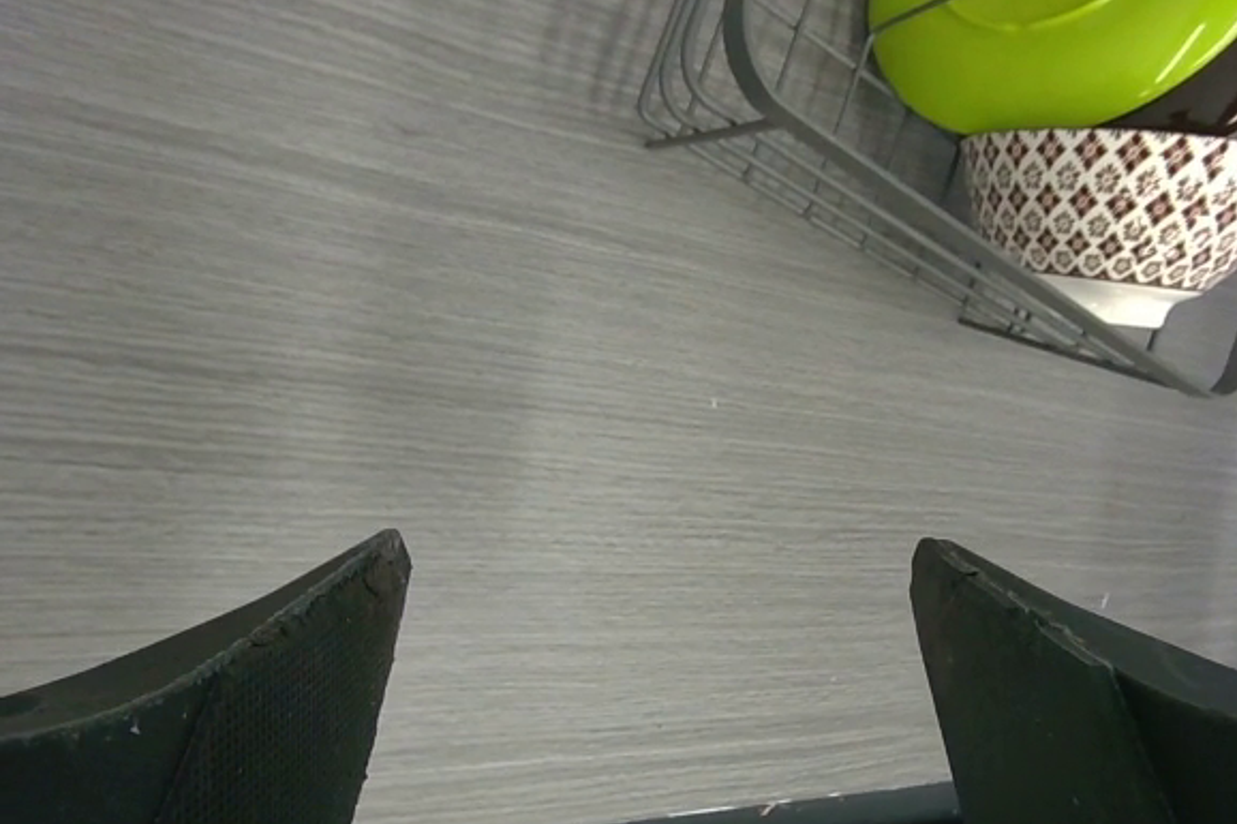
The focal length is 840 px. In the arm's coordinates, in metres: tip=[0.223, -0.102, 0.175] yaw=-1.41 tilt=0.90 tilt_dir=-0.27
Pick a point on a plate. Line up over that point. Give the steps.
Plate: at (1071, 20)
Where the gripper would land: (451, 466)
Gap right in the picture ≈ 0.183 m
Gap up in the picture ≈ 0.151 m
Picture right, in the arm's axes = (cos(yaw), sin(yaw)) = (cos(-1.41), sin(-1.41)) = (0.160, -0.987)
Picture up, in the arm's axes = (-sin(yaw), cos(yaw)) = (0.987, 0.160)
Move = gap right × picture right + gap up × picture up = 0.183 × (0.160, -0.987) + 0.151 × (0.987, 0.160) = (0.178, -0.156) m
Target = tip + move = (0.223, -0.102) + (0.178, -0.156) = (0.401, -0.258) m
Length of the move = √(0.178² + (-0.156)²) = 0.237 m
Already lined up (within 0.02 m)? 0.237 ≥ 0.02, so no
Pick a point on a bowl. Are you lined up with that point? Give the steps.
Bowl: at (1124, 212)
Where the gripper would land: (451, 466)
Gap right in the picture ≈ 0.190 m
Gap up in the picture ≈ 0.086 m
Picture right, in the arm's axes = (cos(yaw), sin(yaw)) = (cos(-1.41), sin(-1.41)) = (0.160, -0.987)
Picture up, in the arm's axes = (-sin(yaw), cos(yaw)) = (0.987, 0.160)
Move = gap right × picture right + gap up × picture up = 0.190 × (0.160, -0.987) + 0.086 × (0.987, 0.160) = (0.115, -0.174) m
Target = tip + move = (0.223, -0.102) + (0.115, -0.174) = (0.338, -0.276) m
Length of the move = √(0.115² + (-0.174)²) = 0.209 m
Lined up (within 0.02 m)? 0.209 ≥ 0.02, so no
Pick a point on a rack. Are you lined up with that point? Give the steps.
Rack: at (857, 157)
Where the gripper would land: (451, 466)
Gap right in the picture ≈ 0.076 m
Gap up in the picture ≈ 0.088 m
Picture right, in the arm's axes = (cos(yaw), sin(yaw)) = (cos(-1.41), sin(-1.41)) = (0.160, -0.987)
Picture up, in the arm's axes = (-sin(yaw), cos(yaw)) = (0.987, 0.160)
Move = gap right × picture right + gap up × picture up = 0.076 × (0.160, -0.987) + 0.088 × (0.987, 0.160) = (0.099, -0.061) m
Target = tip + move = (0.223, -0.102) + (0.099, -0.061) = (0.322, -0.163) m
Length of the move = √(0.099² + (-0.061)²) = 0.116 m
Lined up (within 0.02 m)? 0.116 ≥ 0.02, so no
